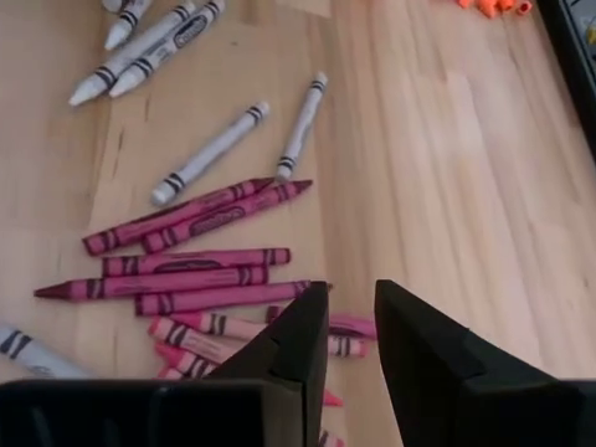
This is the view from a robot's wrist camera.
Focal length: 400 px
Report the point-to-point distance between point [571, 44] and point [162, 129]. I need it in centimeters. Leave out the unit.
38.9
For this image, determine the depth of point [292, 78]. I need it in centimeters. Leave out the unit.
24.6
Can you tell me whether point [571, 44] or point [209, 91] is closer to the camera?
point [209, 91]
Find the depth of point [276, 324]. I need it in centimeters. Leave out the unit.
7.7
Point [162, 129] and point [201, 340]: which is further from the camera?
point [162, 129]
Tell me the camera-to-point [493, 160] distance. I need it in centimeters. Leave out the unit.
29.1
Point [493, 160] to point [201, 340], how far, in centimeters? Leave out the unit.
24.2
